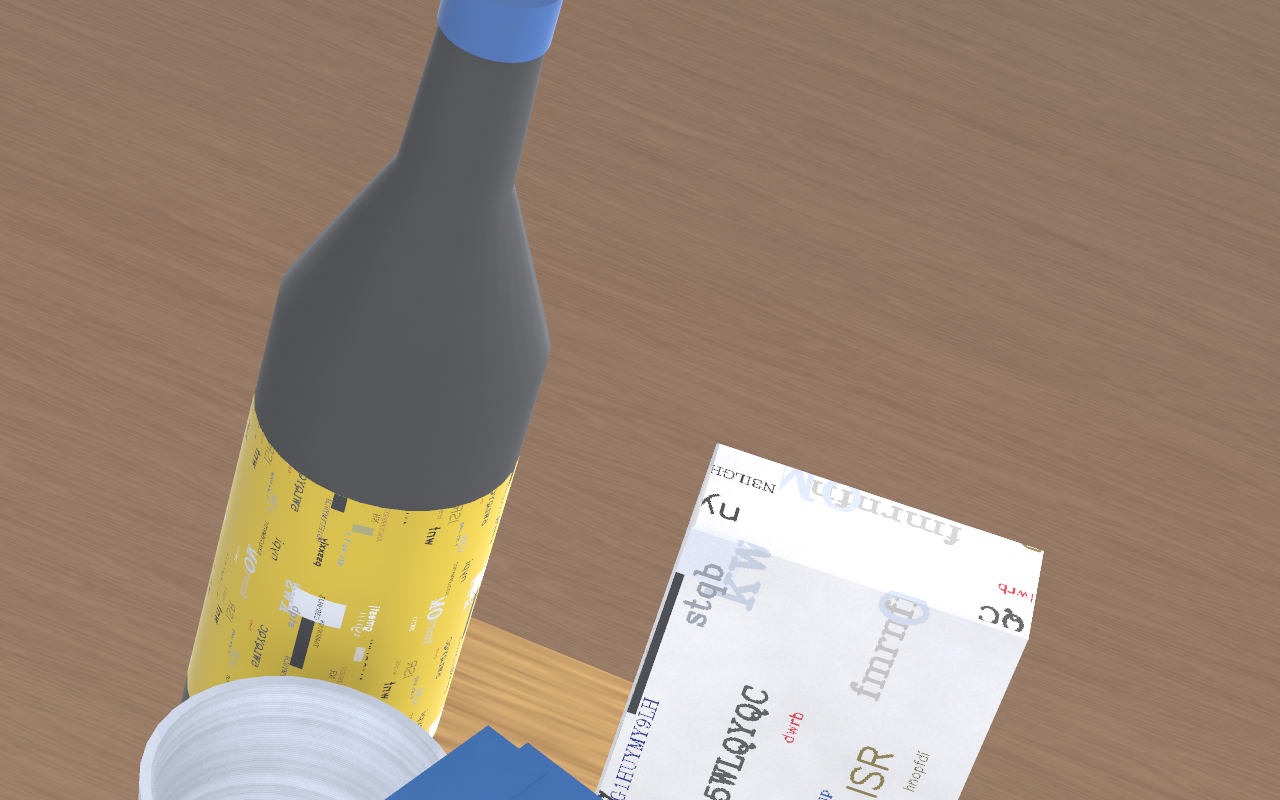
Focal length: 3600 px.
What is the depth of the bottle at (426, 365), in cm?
97.8
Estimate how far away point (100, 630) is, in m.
2.304
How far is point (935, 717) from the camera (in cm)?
97.0
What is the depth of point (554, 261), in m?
2.725
